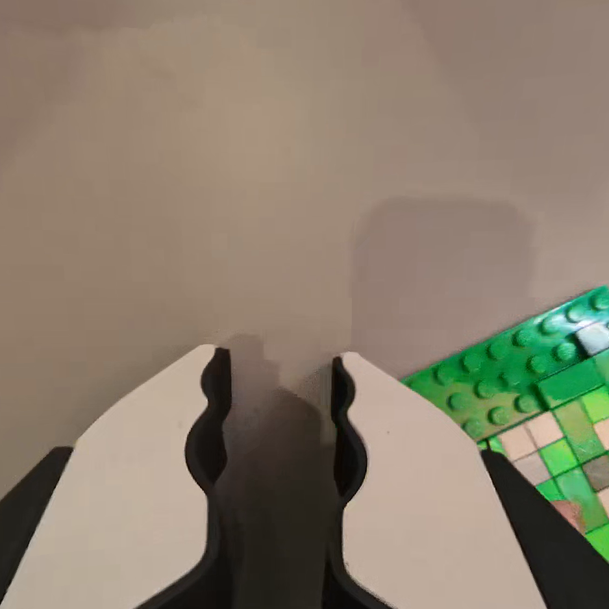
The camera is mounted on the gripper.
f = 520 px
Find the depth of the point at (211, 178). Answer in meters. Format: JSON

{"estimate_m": 0.163}

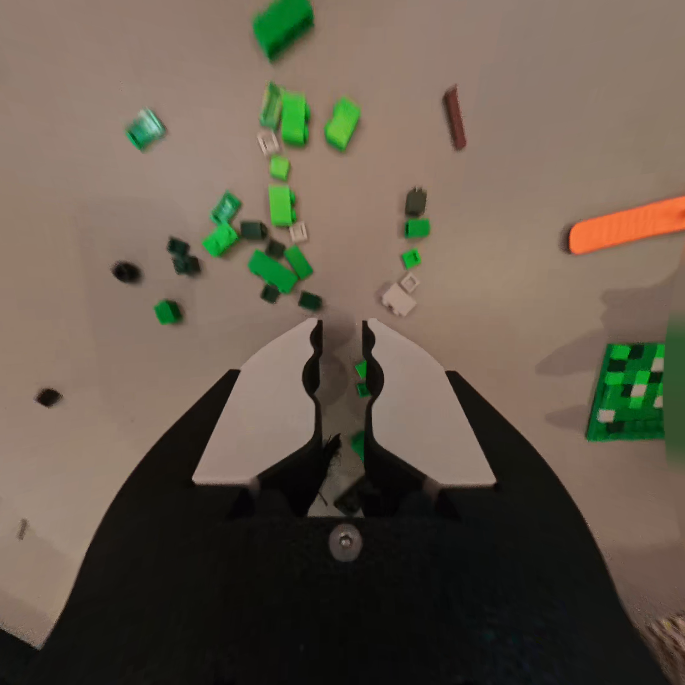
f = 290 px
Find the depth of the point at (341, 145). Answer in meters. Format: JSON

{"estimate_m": 0.130}

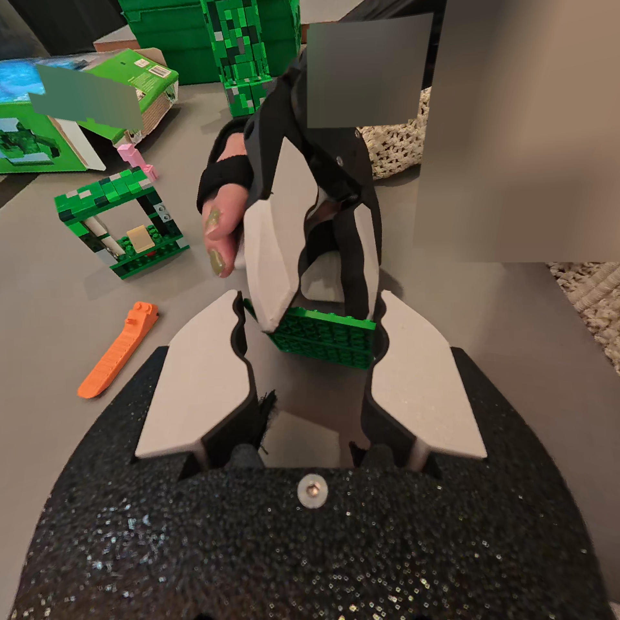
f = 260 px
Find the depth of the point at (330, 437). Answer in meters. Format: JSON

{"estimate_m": 0.147}

